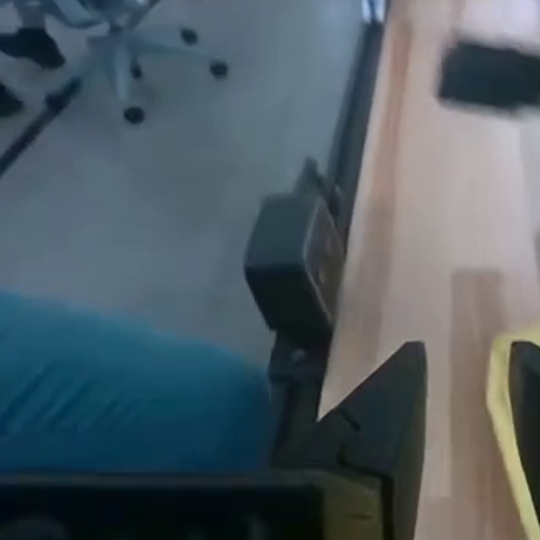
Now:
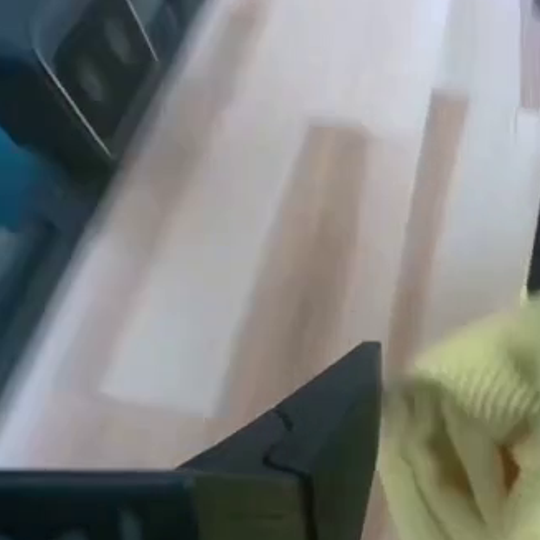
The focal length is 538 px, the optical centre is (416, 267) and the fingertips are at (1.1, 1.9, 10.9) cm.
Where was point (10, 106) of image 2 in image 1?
[281, 301]
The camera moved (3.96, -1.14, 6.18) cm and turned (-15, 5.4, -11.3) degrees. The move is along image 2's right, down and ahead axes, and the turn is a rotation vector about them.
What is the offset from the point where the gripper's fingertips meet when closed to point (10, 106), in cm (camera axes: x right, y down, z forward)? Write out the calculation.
Match in image 1: (281, 301)
Lens distortion: small
With the camera's turn undone = (281, 301) rotated by (15, -5.4, 11.3) degrees = (232, 124)
Shift in x = 232 - 10 = 222 px
Pixels from centre = 232 - 416 = -184 px
Depth = (focal length · move right - pixels from centre · move ahead) / shift = (538 · 3.96 - (-184) · 6.18) / 222 = (2130.48 - (-1137.12)) / 222 = 3267.6 / 222 = 14.7 cm
Right of the camera = (x - centre x) · depth / focal length = (10 - 416) · 14.7 / 538 = -11.1 cm
Down from the camera = (y - centre y) · depth / focal length = (106 - 267) · 14.7 / 538 = -4.4 cm
Offset = (right, down, depth) - fingertips = (-11.1, -4.4, 14.7) - (1.1, 1.9, 10.9) = (-12.2, -6.3, 3.8) cm
Is that point where the fingertips would close? no
